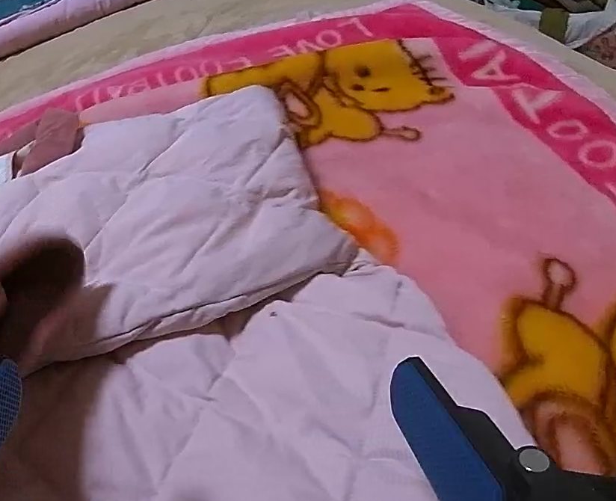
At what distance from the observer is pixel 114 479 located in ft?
0.52

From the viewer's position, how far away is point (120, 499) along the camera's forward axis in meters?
0.15

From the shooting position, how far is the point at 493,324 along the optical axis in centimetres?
21.6

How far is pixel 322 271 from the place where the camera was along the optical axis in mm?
229

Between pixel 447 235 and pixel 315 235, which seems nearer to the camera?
pixel 315 235

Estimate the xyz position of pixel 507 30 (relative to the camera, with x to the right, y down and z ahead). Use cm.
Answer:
(27.4, -27.5, 50.9)

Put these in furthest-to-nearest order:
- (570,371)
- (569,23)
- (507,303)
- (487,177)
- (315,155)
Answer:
(569,23), (315,155), (487,177), (507,303), (570,371)

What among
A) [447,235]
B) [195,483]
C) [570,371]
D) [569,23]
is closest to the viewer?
[195,483]

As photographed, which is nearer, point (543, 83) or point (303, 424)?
point (303, 424)

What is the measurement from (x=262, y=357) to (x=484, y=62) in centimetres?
37.6

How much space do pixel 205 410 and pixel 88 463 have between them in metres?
0.06

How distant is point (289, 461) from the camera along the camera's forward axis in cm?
16.0

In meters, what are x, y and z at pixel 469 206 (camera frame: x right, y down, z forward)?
(0.106, -0.027, 0.284)

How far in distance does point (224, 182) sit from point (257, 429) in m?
0.14

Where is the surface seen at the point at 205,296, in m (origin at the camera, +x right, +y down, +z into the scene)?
(-0.047, 0.022, 0.209)

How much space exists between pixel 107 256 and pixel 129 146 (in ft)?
0.34

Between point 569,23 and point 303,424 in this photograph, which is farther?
point 569,23

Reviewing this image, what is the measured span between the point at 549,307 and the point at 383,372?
0.343 ft

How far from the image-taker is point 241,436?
0.17 m

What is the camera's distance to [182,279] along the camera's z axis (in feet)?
0.70

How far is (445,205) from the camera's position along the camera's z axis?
288mm

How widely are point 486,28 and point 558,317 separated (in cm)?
41.2

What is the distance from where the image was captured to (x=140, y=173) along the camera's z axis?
27.6 centimetres
